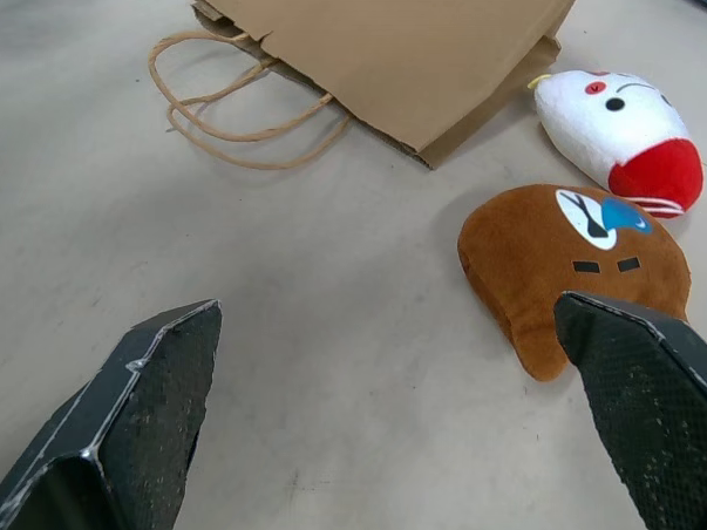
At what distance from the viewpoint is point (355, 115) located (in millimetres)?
264

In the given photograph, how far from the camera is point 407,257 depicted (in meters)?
0.218

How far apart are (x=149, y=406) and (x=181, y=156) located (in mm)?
201

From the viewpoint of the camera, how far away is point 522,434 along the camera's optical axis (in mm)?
177

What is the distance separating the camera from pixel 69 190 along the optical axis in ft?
0.737

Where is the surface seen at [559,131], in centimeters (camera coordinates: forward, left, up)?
(25.5, -11.4, 7.4)

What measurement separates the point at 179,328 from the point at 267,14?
269 mm

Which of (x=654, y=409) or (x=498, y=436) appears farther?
(x=498, y=436)

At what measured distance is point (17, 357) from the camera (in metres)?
0.180

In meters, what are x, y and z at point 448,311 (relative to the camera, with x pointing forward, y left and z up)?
(0.204, -0.042, -0.020)

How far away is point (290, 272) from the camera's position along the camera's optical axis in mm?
209

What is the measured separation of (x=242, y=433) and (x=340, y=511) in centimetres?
4.5

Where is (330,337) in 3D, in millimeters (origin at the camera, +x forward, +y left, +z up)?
(194, 10, -30)

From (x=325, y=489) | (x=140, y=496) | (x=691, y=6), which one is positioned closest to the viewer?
(x=140, y=496)

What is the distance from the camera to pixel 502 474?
0.556ft

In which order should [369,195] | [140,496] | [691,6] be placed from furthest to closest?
1. [691,6]
2. [369,195]
3. [140,496]

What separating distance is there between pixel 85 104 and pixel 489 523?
28.7cm

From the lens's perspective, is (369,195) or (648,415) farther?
(369,195)

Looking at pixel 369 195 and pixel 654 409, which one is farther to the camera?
pixel 369 195

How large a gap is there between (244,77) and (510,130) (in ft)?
0.531

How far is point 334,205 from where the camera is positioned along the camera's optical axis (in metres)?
0.232

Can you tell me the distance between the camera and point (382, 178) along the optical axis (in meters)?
0.243

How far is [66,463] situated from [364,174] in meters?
0.207
